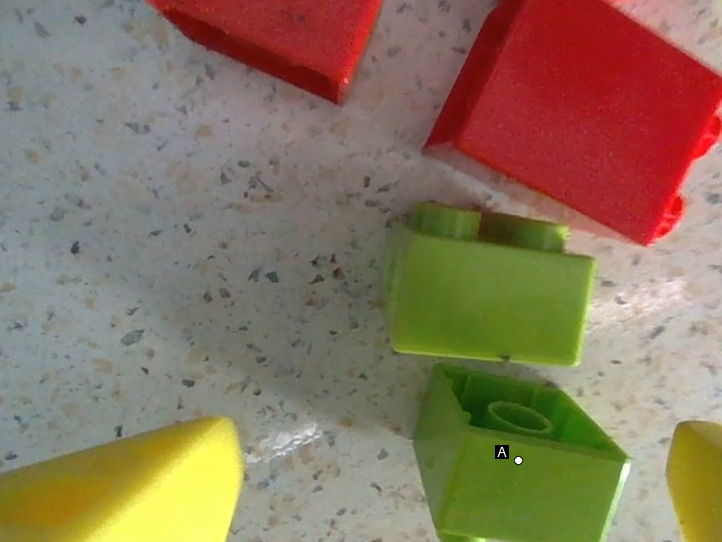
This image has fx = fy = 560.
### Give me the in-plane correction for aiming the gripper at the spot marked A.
right: 11 mm / down: 3 mm

